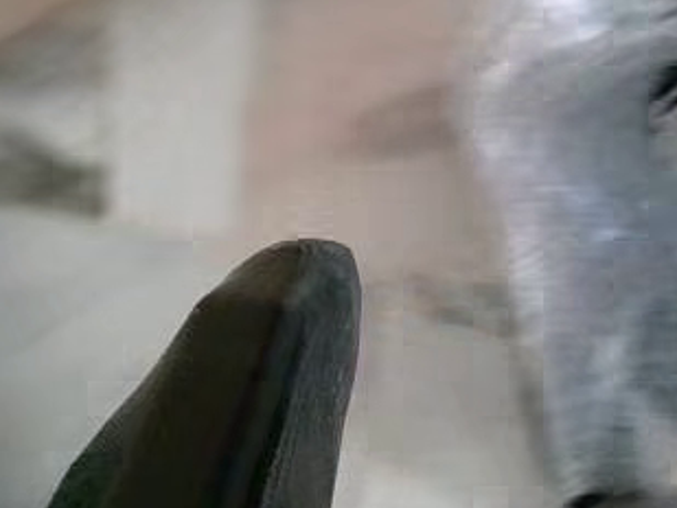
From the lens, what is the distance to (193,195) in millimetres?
748

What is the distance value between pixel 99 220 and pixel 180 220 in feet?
0.285

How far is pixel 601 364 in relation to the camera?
1.095 feet

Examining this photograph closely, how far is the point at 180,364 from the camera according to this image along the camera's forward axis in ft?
0.243

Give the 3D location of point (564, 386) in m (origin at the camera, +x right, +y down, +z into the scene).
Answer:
(0.085, 0.051, 0.333)

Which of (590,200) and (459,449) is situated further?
(459,449)

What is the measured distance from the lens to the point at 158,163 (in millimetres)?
764

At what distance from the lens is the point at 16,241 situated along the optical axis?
33.26 inches

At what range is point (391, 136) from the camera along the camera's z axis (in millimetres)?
684

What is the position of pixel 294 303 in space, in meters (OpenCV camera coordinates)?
(-0.004, 0.004, 0.079)

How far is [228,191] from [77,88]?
176 mm

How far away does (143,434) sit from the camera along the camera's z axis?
0.068 m

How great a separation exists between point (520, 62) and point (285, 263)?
0.786 feet

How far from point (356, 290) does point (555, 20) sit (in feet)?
0.750

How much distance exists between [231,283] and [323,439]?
0.055 feet

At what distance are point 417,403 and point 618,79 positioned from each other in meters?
0.414

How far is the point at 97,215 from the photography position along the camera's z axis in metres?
0.802

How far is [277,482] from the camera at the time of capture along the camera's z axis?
0.222 feet

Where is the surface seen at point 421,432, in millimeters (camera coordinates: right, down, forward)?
(63, 135, 679)
